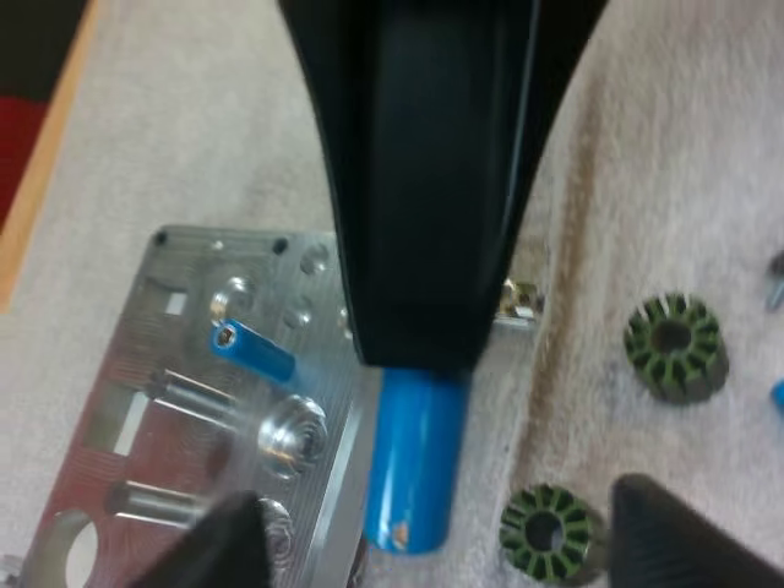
The longest visible dimension of the cylinder is 4 cm.
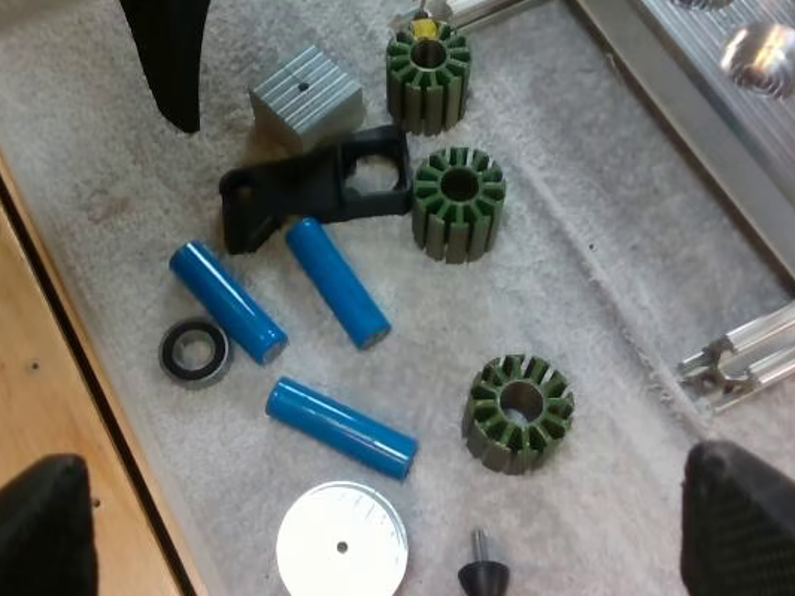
The longest visible dimension of the cylinders is 7 cm.
